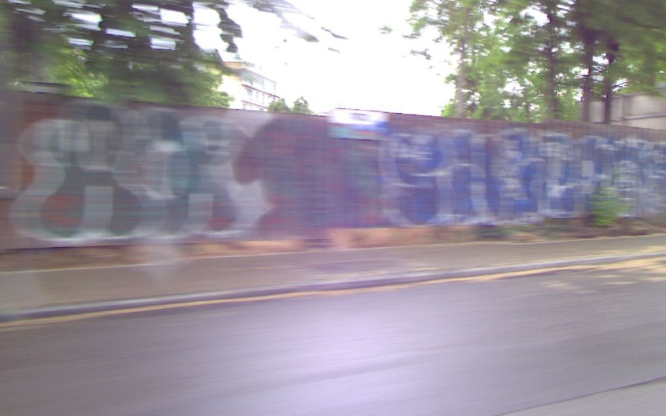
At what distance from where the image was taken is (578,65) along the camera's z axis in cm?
1421

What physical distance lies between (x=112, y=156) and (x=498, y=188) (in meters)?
7.62

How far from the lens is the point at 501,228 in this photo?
13027 mm

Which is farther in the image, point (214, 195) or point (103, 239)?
point (214, 195)

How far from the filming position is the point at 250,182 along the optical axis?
34.7ft

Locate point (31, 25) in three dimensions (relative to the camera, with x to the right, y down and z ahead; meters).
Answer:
(-3.59, -2.10, 7.67)

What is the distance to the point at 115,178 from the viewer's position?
9.59 metres

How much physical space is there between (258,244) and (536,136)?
693 centimetres

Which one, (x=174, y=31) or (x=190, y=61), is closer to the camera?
(x=190, y=61)

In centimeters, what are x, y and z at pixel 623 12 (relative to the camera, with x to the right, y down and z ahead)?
(629, -406, 1357)

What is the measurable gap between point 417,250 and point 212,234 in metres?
3.25

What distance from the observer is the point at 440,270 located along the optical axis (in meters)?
8.42

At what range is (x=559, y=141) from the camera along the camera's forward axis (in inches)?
548

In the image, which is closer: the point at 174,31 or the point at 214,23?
the point at 214,23

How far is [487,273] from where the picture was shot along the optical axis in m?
8.25

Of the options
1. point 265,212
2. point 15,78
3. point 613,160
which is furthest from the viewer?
point 613,160

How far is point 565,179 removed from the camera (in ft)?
46.1

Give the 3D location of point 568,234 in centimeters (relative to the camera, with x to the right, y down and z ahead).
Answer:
(445, 48, 1211)

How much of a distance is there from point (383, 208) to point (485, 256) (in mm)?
2631

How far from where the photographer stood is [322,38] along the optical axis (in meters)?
11.5

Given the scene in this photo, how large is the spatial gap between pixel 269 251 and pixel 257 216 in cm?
160

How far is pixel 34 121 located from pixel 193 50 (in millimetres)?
2561

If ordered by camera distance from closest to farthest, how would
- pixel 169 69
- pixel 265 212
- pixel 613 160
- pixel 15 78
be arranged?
1. pixel 15 78
2. pixel 169 69
3. pixel 265 212
4. pixel 613 160
